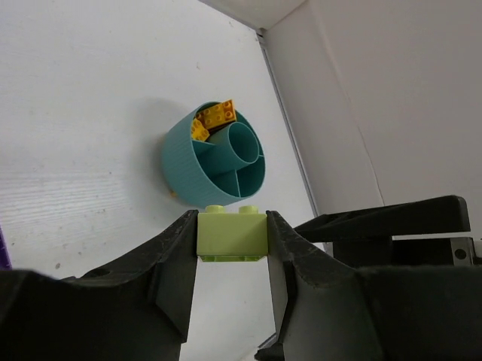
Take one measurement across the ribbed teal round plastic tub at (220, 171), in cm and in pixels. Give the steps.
Actual span ≈ 14.1 cm
Edge pixels: (166, 180), (256, 135)
Span in pixels = √((256 − 166)² + (180 − 135)²) = 101 px
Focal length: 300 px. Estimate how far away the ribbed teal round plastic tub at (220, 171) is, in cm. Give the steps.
Depth = focal length × actual span ÷ span in pixels = 300 × 14.1 ÷ 101 = 41.9 cm
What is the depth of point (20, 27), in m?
0.35
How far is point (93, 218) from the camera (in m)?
0.35
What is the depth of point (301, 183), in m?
0.74
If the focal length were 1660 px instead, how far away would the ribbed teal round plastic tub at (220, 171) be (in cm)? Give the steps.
Depth = focal length × actual span ÷ span in pixels = 1660 × 14.1 ÷ 101 = 231.7 cm
